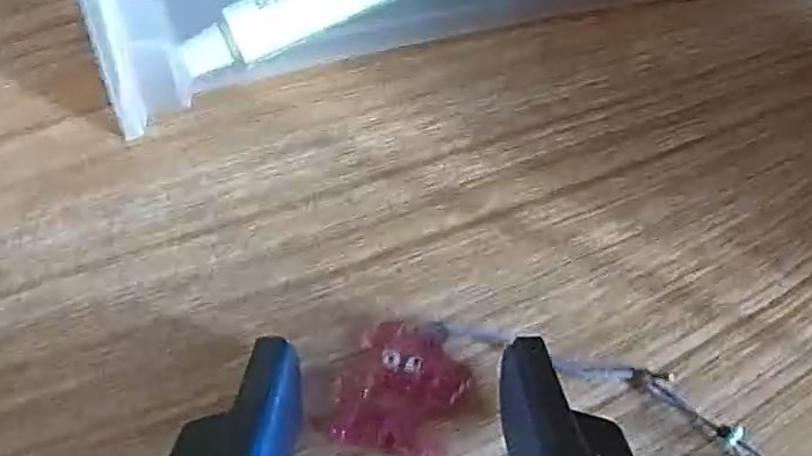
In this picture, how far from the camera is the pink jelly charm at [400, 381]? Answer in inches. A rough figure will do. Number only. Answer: 5
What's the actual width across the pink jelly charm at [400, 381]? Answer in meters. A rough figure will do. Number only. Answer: 0.02
